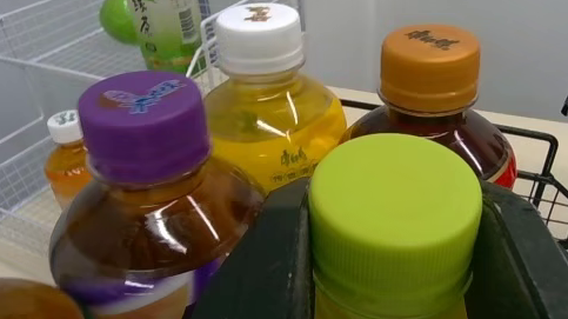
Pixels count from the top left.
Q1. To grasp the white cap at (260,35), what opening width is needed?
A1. 3.0 cm.

